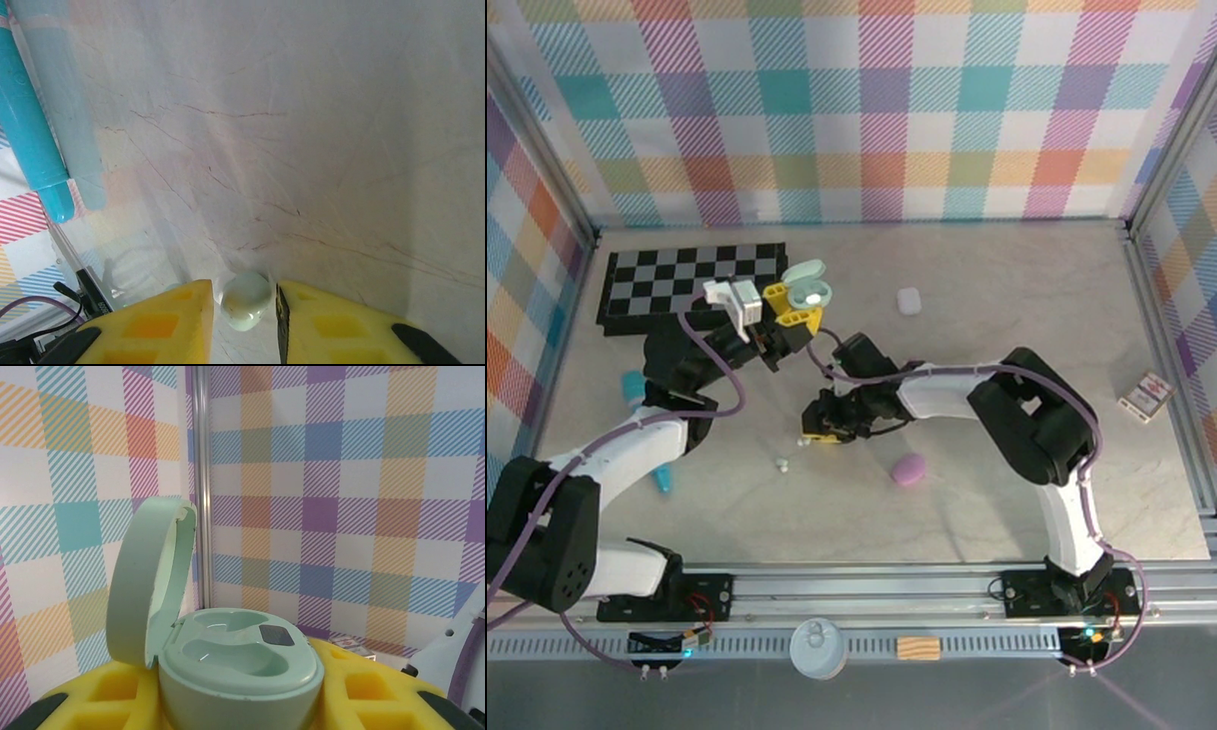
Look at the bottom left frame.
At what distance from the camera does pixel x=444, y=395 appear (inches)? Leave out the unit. 23.4
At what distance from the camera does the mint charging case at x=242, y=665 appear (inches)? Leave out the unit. 2.8
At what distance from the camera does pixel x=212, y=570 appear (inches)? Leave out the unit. 36.3
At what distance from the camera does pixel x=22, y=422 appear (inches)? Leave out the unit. 17.7
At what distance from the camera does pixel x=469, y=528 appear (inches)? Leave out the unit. 24.3
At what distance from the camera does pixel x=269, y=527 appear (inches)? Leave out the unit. 32.3
